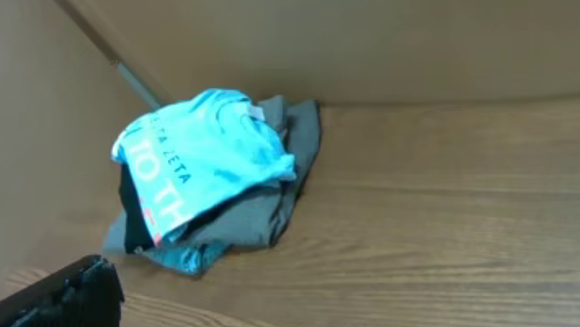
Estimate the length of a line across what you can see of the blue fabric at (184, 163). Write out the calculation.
Physical size ≈ 19.5 cm
Edge pixels: (136, 187), (265, 124)
Size in pixels = √((265 − 136)² + (187 − 124)²) = 144 px
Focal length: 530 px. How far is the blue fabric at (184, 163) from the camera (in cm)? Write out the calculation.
Distance from the camera = focal length × physical size / size in pixels = 530 × 19.5 / 144 = 71.8 cm
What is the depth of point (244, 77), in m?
0.948
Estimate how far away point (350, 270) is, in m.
0.644
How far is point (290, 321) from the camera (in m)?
0.623
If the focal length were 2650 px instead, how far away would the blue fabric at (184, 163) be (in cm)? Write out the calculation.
Distance from the camera = focal length × physical size / size in pixels = 2650 × 19.5 / 144 = 358.9 cm
